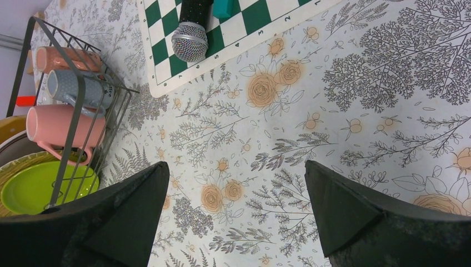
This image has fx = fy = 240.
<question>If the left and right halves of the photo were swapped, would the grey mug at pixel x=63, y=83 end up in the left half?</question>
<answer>no</answer>
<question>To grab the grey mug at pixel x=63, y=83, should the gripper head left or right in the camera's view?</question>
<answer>left</answer>
